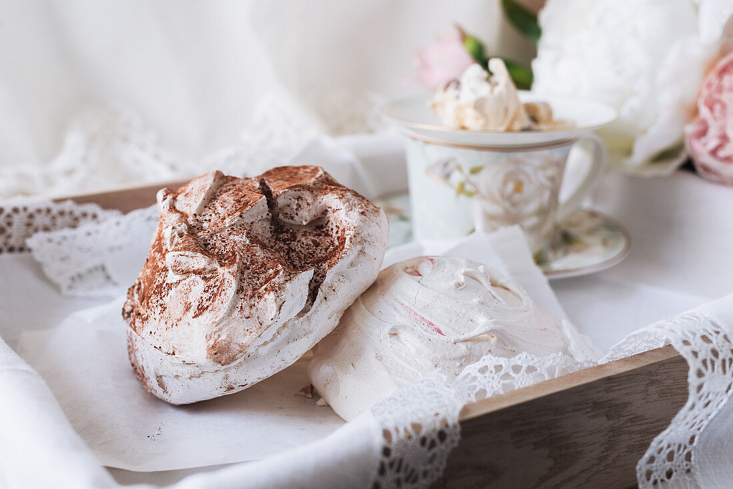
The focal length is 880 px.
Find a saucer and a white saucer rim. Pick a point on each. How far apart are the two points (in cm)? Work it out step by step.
Saucer: pixel (564, 257), depth ~ 51.3 cm
White saucer rim: pixel (499, 132), depth ~ 45.1 cm
Gap in the image plane ~ 8.0 cm
Depth gap = 51.3 - 45.1 = 6.2 cm
Straight-line distance = sqrt(gap in the image plane**2 + depth gap**2) = sqrt(8.0**2 + 6.2**2) = 10.1 cm
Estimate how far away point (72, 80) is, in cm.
65.7
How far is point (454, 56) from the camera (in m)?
0.61
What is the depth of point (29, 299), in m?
0.47
